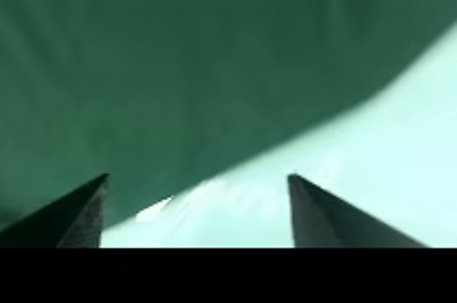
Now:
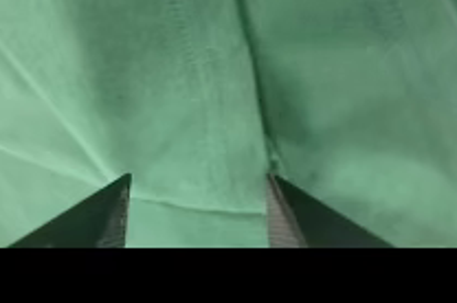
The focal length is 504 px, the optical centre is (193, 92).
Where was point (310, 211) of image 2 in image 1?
on the gripper
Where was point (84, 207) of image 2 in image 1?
on the gripper
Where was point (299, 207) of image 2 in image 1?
on the gripper
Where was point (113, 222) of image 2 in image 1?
on the gripper
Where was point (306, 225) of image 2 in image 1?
on the gripper
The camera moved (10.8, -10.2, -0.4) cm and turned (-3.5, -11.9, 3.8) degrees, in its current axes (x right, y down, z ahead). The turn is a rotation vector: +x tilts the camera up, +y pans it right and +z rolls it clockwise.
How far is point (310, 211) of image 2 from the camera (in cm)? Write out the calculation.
Match in image 1: it moves with the camera, so can't triangulate
Depth by eye ≈ 15.6 cm
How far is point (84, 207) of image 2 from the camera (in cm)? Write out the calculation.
Match in image 1: it moves with the camera, so can't triangulate
Depth by eye ≈ 15.7 cm
